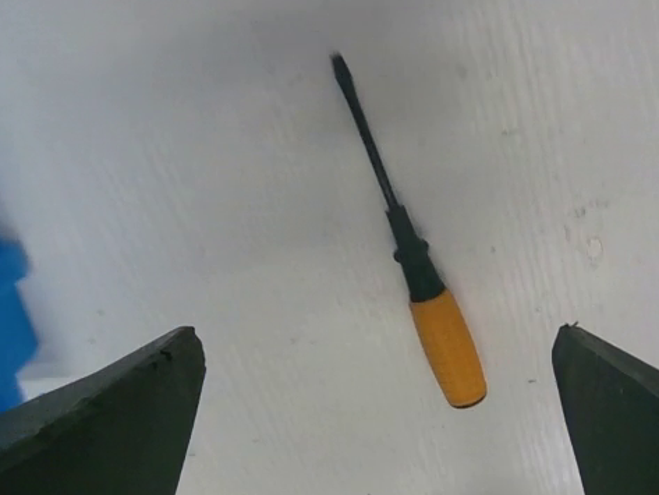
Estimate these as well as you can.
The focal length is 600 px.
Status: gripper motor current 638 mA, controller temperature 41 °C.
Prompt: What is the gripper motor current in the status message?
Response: The gripper motor current is 638 mA.

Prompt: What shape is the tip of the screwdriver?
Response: Flat and blade-like

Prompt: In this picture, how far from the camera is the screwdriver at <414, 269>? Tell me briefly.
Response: From the viewpoint of this photo, the screwdriver at <414, 269> is 0.261 m away.

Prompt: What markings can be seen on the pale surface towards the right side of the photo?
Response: It has faint streaks like wood grain and a few small scuffs or spots.

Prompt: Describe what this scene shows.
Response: A screwdriver with an orange-yellow handle and a dark shaft lies on a pale, whitish surface. Two dark gripper fingers reach in from the lower left and lower right. Part of a bright blue object shows at the left edge.

